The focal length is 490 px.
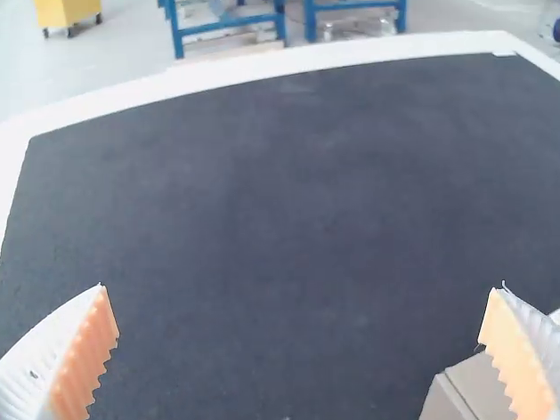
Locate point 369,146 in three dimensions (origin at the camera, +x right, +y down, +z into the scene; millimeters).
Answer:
(123, -88, 669)

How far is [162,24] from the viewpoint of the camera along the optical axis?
4.115m

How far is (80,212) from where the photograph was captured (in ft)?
1.940

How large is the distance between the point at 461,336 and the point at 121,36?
13.993 feet

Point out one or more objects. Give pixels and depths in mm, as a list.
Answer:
- box (454, 399): 255 mm

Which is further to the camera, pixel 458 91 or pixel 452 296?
pixel 458 91

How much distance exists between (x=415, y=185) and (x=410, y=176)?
0.068 feet

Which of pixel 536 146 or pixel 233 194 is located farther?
pixel 536 146

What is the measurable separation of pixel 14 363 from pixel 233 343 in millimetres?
334

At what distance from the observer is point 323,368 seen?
15.23 inches

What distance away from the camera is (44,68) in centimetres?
359.0

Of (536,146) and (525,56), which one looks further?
(525,56)

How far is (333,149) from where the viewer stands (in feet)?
2.185

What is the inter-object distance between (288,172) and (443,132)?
25.1 cm

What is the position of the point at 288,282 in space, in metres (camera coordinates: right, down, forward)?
(0.008, 0.070, 0.471)

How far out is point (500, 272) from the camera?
45.5 centimetres

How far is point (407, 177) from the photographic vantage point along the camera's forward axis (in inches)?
23.64

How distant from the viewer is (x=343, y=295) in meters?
0.452
